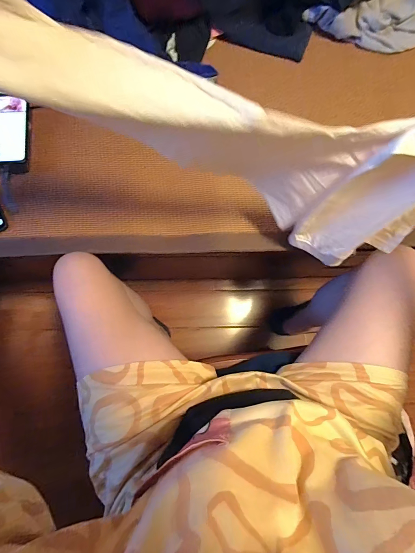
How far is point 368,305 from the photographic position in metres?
0.511

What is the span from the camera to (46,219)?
24.13 inches

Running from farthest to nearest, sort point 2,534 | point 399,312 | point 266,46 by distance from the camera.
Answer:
1. point 266,46
2. point 399,312
3. point 2,534

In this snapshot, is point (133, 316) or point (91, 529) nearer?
point (91, 529)

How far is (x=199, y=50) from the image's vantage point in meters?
0.706

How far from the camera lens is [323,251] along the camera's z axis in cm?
55.2

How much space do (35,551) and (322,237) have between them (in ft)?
1.725

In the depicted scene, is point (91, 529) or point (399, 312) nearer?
point (91, 529)

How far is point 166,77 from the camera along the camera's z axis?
0.303m

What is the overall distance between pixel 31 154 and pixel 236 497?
0.679 m

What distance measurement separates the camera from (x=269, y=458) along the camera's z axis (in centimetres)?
28.7

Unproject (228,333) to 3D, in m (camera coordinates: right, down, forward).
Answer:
(0.075, 0.204, 1.103)

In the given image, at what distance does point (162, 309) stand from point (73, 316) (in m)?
0.574

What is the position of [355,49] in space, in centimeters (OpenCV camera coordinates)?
(34.4, -53.0, 69.2)

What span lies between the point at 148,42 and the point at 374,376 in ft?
2.479

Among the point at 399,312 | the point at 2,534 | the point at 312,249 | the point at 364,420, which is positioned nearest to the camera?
the point at 2,534

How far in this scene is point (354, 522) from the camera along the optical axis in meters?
0.236

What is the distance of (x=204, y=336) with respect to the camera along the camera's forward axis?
1094 mm

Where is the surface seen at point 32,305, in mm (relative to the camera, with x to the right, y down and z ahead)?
(-679, 112, 1134)

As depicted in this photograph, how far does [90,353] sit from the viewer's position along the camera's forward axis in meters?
0.482

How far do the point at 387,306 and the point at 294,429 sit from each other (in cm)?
29.0

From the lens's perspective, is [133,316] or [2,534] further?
[133,316]

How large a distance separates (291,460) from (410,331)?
0.327 meters
